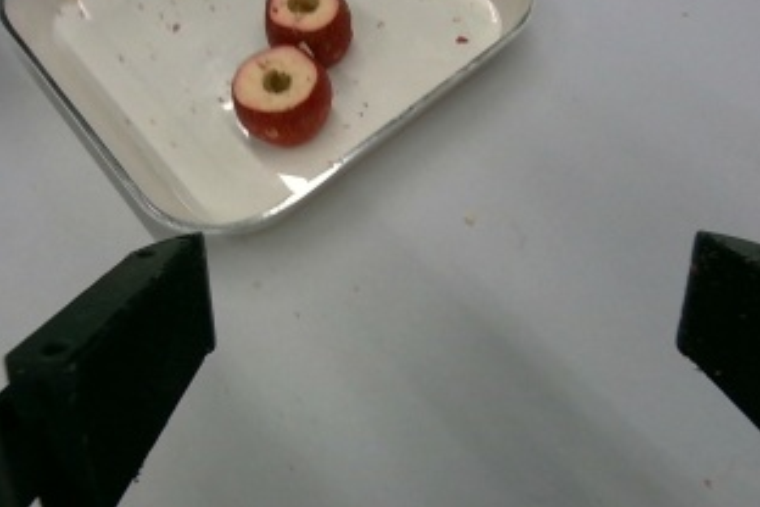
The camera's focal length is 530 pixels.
Which way does the tray @ x=132, y=1 need to move, left or right, to be horizontally centred in the photo?
right
Picture-wise, does getting the tray @ x=132, y=1 to the slice require moving it down or up?
down
Where the tray @ x=132, y=1 is the reference, is the slice right or left of it in the photo?
right
Fingers open to 1 centimetre. Is the slice narrow enough for them?
nope
